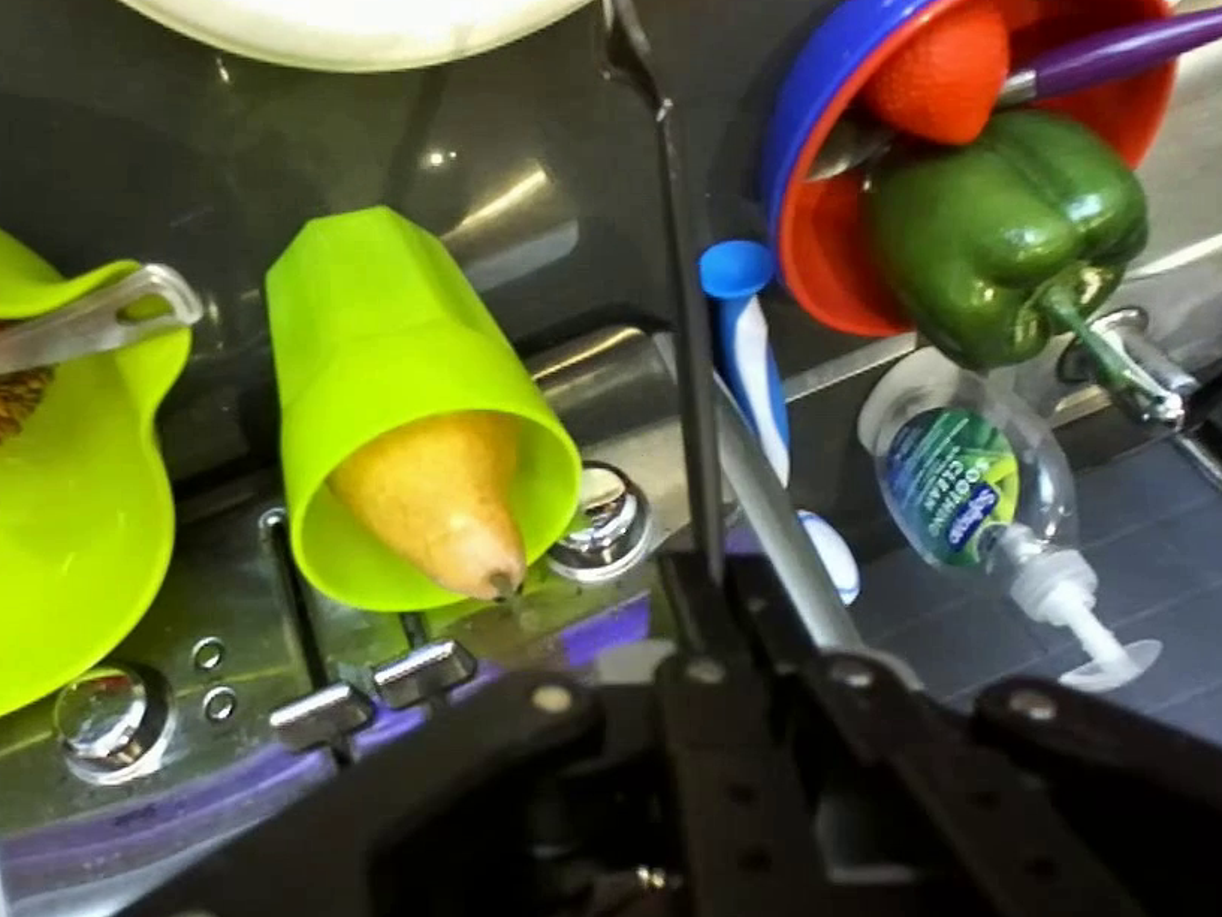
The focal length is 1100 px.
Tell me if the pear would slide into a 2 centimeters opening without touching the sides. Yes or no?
no

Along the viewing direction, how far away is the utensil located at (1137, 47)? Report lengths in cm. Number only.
33.6

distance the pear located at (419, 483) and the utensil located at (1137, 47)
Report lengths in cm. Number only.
25.8

